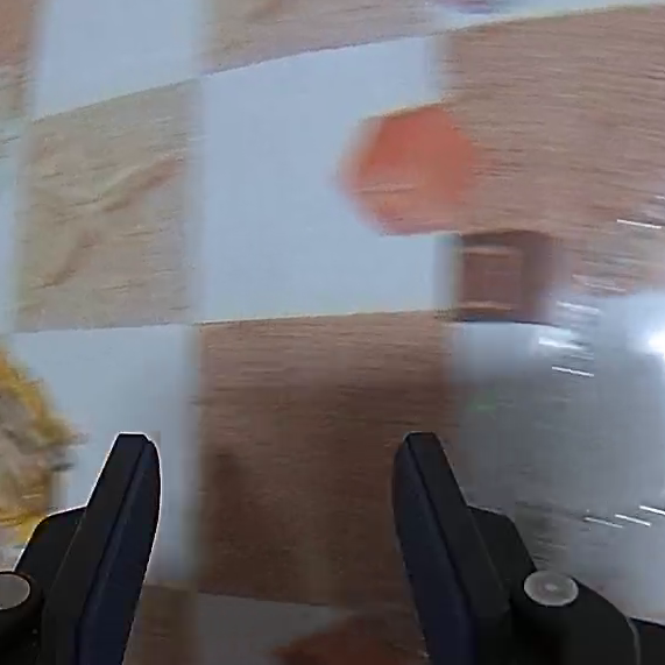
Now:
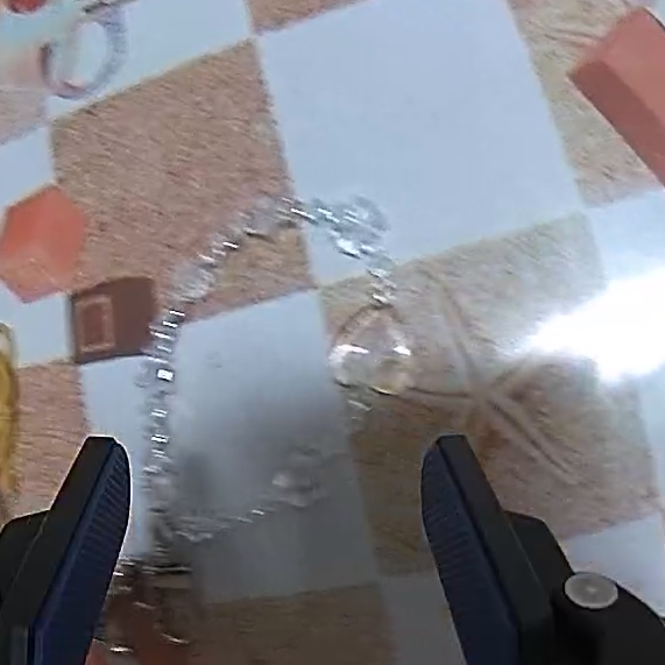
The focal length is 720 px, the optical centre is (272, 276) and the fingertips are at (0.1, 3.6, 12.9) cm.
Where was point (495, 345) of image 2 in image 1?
out of view
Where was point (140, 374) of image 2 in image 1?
[541, 346]
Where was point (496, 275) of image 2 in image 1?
out of view
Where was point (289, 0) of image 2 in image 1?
out of view
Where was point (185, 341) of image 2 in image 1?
[604, 317]
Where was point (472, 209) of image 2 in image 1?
out of view
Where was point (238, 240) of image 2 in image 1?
out of view
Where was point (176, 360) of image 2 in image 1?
[592, 337]
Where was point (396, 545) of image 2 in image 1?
out of view
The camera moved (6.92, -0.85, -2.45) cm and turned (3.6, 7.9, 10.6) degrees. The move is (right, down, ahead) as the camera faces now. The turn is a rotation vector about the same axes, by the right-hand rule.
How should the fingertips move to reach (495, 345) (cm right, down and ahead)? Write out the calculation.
Match in image 1: out of view, so can't triangulate
Depth by eye ≈ 14.7 cm
Right of the camera ≈ 4.7 cm
Down from the camera ≈ 1.5 cm
Offset = (right, down, depth) - fingertips = (4.7, 1.5, 14.7) - (0.1, 3.6, 12.9) = (4.6, -2.1, 1.8) cm
Between the fingers? no
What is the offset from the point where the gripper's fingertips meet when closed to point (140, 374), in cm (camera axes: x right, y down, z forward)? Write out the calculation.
Match in image 1: (541, 346)
Lens distortion: large, but it has little effect on this depth
With the camera's turn undone = (541, 346) rotated by (-3.6, -7.9, -10.6) degrees = (446, 348)
Parallax in x = 446 - 140 = 306 px
Pixels from centre = 446 - 272 = 174 px
Depth = (focal length * move right - pixels from centre * move ahead) / parallax = (720 * 6.92 - 174 * (-2.45)) / 306 = (4982.4 - (-426.3)) / 306 = 5408.7 / 306 = 17.7 cm
Right of the camera = (x - centre x) * depth / focal length = (140 - 272) * 17.7 / 720 = -3.2 cm
Down from the camera = (y - centre y) * depth / focal length = (374 - 276) * 17.7 / 720 = 2.4 cm
Offset = (right, down, depth) - fingertips = (-3.2, 2.4, 17.7) - (0.1, 3.6, 12.9) = (-3.3, -1.2, 4.8) cm
Between the fingers? no
